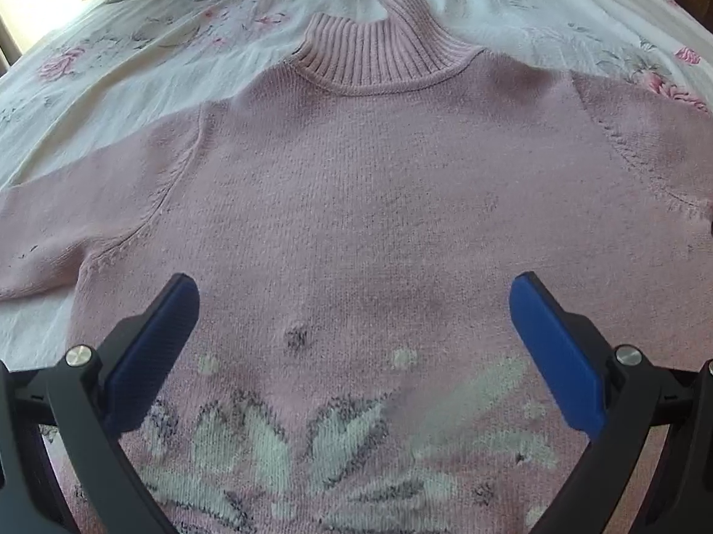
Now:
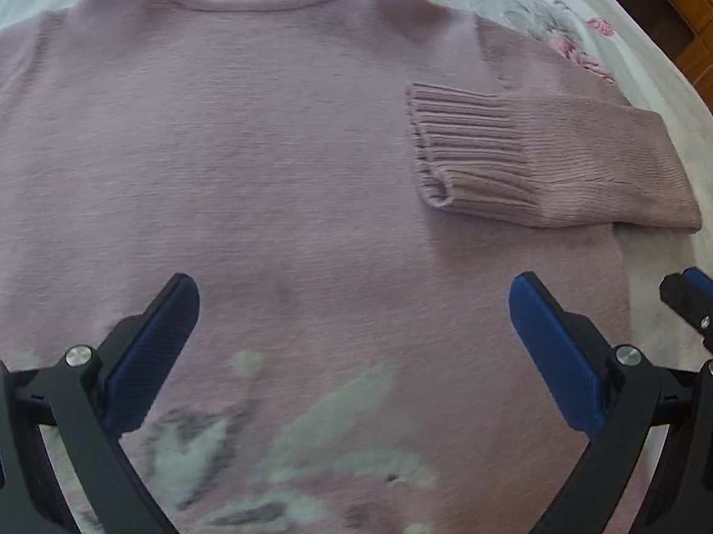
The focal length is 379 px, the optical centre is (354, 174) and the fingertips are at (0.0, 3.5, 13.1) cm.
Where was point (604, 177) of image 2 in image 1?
[702, 191]
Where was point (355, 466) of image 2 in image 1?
[489, 446]
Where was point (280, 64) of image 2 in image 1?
[419, 133]
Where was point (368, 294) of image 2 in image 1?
[504, 302]
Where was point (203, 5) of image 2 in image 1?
[348, 91]
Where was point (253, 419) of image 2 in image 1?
[405, 403]
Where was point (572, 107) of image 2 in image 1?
[665, 136]
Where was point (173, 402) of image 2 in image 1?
[338, 390]
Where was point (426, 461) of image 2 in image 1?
[552, 442]
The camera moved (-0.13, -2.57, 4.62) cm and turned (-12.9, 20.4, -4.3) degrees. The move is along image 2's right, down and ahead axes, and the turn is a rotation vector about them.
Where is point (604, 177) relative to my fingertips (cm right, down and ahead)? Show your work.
Match in image 1: (702, 191)
Lens distortion: too large to triangulate
Estimated depth ≈ 21.9 cm
Right of the camera ≈ 17.2 cm
Down from the camera ≈ 0.2 cm
Offset = (right, down, depth) - fingertips = (17.2, 0.2, 21.9) - (0.0, 3.5, 13.1) = (17.2, -3.3, 8.8) cm
Is that point where the fingertips would close? no
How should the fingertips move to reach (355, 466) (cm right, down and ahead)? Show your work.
Match in image 1: (489, 446)
Lens distortion: noticeable, but triangulation still works here
With the camera's turn undone = (489, 446) rotated by (12.9, -20.4, 4.3) degrees = (327, 327)
Disparity in y = 327 - 466 = -139 px
Pixels from centre = 327 - 174 = 153 px
Depth = (focal length × move down - pixels from centre × move ahead) / disparity = (379 × (-2.57) - 153 × 4.62) / (-139) = (-974.03 - 706.86) / (-139) = -1680.89 / (-139) = 12.1 cm
Right of the camera ≈ 0.0 cm
Down from the camera ≈ 12.0 cm
Offset = (right, down, depth) - fingertips = (0.0, 12.0, 12.1) - (0.0, 3.5, 13.1) = (0.0, 8.5, -1.0) cm
Is that point where the fingertips would close? no
